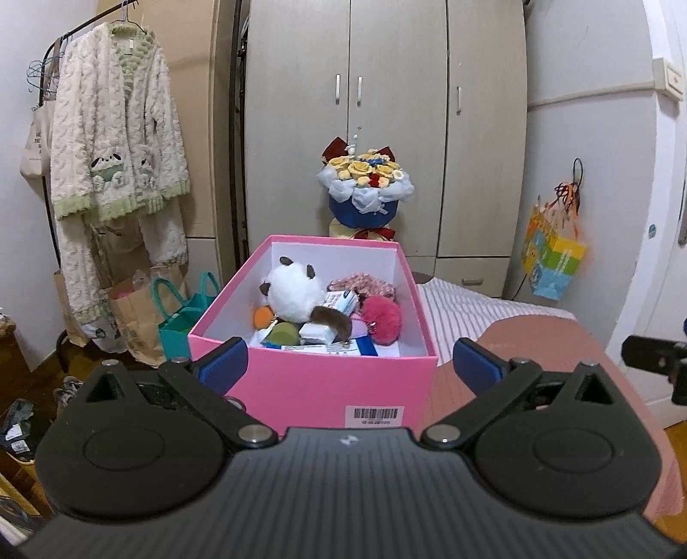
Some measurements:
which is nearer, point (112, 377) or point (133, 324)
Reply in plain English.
I'd say point (112, 377).

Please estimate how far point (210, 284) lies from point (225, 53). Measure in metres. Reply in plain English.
About 0.939 m, straight-line.

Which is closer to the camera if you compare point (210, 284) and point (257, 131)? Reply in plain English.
Closer: point (257, 131)

